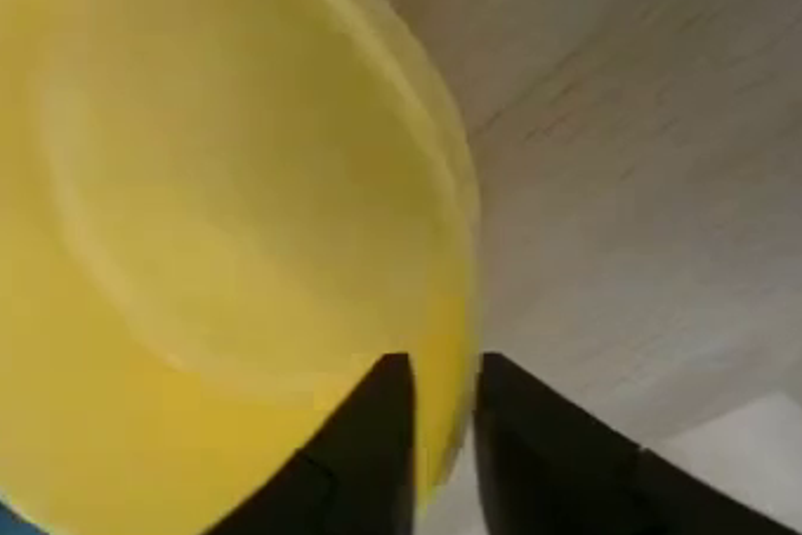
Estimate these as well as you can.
To center on the plain yellow bowl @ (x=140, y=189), the arm must translate left.
From the viewpoint of this photo, the plain yellow bowl is 6 inches away.
